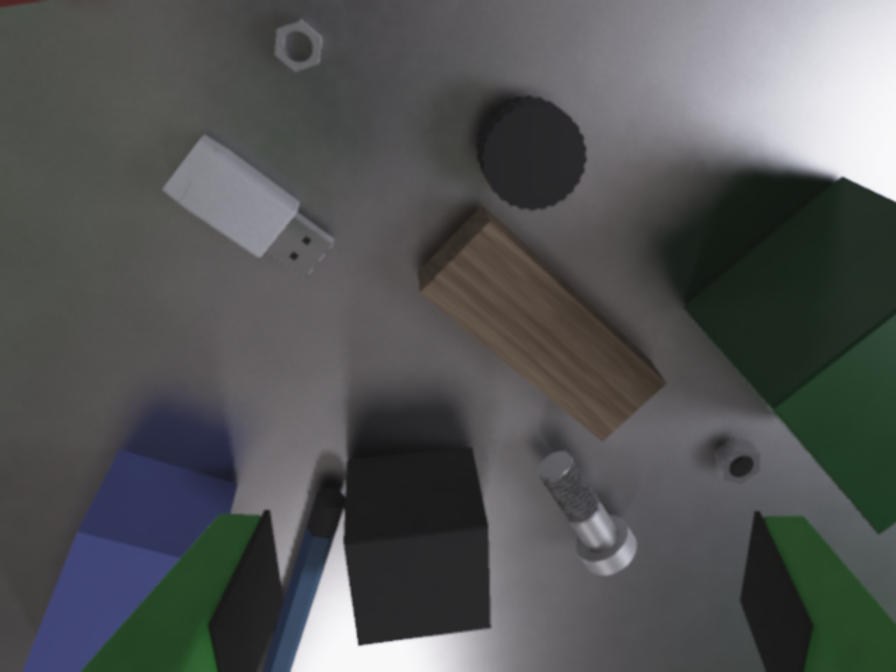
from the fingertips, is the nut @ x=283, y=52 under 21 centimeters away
Yes.
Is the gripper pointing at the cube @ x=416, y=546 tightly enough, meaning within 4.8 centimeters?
No.
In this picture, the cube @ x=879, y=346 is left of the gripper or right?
Right, no doubt.
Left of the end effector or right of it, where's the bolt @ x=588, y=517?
The bolt @ x=588, y=517? right.
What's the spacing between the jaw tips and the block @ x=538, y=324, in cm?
9.9 centimeters.
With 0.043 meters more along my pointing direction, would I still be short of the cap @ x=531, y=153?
Yes.
